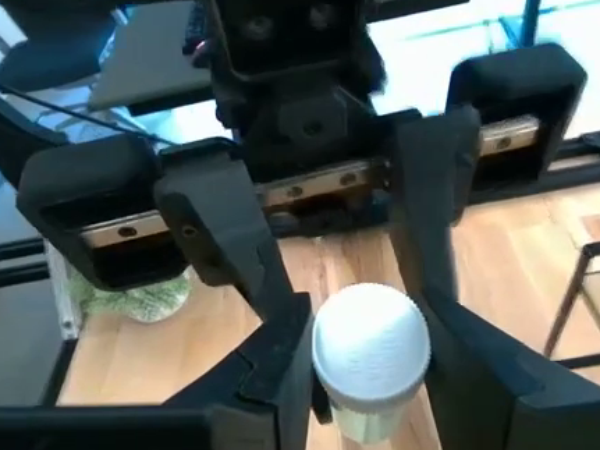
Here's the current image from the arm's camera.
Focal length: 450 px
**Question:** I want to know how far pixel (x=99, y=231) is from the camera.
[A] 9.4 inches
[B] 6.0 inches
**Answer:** [B]

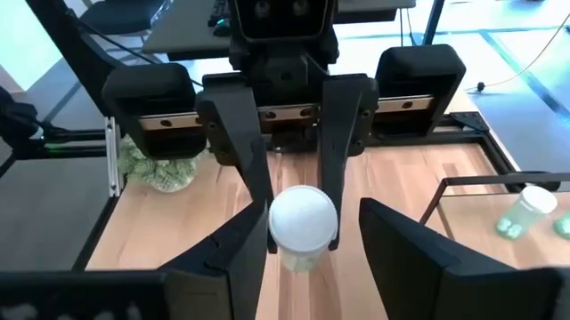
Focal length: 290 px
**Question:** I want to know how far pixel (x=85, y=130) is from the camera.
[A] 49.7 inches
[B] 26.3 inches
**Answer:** [B]

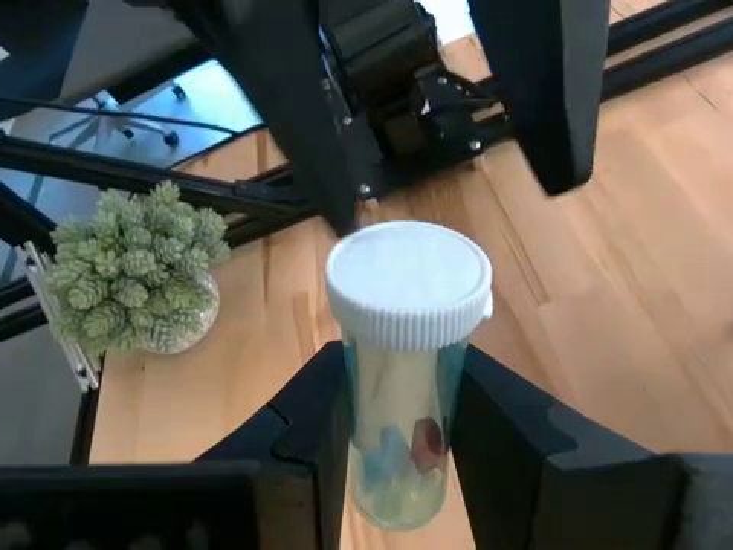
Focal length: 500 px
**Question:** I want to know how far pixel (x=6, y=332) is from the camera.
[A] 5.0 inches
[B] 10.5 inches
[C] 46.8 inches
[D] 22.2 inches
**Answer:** [D]

